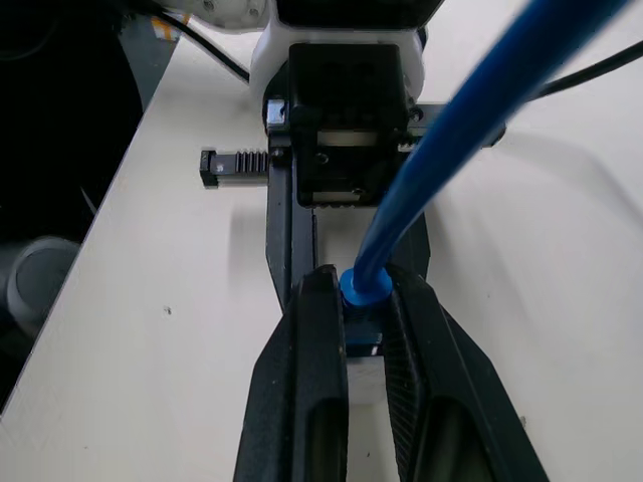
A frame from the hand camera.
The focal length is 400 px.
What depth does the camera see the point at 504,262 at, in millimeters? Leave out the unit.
194
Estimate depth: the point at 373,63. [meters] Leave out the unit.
0.123
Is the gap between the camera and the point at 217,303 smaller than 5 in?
nope
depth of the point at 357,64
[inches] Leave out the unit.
4.8
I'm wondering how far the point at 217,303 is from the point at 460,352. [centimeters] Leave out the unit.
13.2
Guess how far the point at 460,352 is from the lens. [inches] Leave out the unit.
2.6
